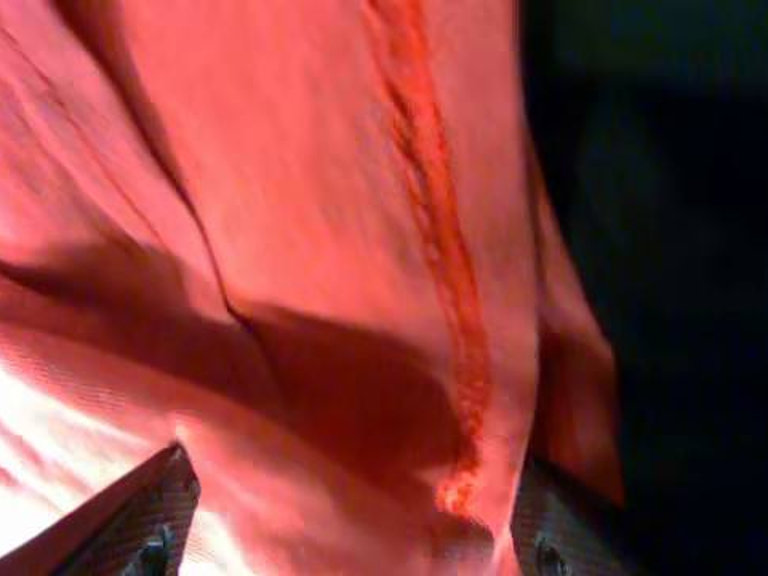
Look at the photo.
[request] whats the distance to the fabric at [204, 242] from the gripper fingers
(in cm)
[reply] 5.0
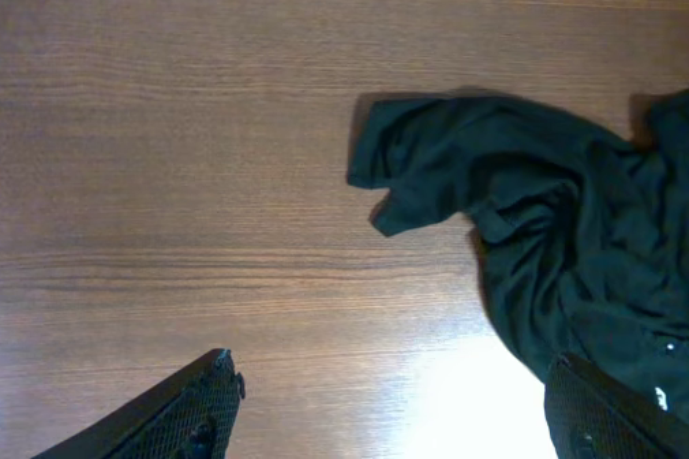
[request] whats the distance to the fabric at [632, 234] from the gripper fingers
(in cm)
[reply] 43.9
